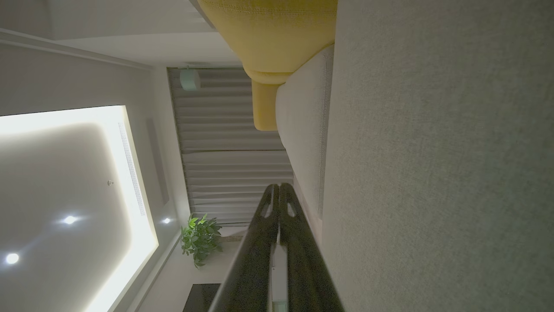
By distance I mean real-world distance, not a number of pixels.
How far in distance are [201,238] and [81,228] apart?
5.553ft

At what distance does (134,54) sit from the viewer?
238.3cm

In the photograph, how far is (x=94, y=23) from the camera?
5.163ft

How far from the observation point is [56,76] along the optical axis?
1.926 metres

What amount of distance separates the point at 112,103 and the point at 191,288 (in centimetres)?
266.4

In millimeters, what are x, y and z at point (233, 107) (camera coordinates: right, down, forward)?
(-769, -1162, 3746)

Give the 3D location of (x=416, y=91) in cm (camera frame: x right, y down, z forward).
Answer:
(10.9, -6.4, 16.4)

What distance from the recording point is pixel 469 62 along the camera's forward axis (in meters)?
0.120

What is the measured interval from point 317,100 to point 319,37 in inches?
6.58

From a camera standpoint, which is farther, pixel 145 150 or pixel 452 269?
pixel 145 150

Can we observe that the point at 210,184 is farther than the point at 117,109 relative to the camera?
Yes

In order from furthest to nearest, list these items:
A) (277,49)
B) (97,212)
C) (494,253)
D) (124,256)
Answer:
(124,256) > (97,212) > (277,49) > (494,253)

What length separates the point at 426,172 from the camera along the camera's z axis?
15.8cm

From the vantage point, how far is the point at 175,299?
112.00 inches

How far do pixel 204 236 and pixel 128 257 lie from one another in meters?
1.100

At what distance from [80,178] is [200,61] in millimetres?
2037

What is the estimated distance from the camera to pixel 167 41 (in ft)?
6.158

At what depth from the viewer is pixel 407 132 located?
176mm

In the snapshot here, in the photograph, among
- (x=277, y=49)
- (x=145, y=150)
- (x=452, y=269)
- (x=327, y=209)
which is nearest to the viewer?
(x=452, y=269)

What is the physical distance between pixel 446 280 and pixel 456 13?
6.85 inches

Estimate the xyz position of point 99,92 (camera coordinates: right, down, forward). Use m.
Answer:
(-2.104, -0.959, 2.460)

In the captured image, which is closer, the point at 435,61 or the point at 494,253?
the point at 494,253

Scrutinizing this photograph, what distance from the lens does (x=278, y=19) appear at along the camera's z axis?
500 mm
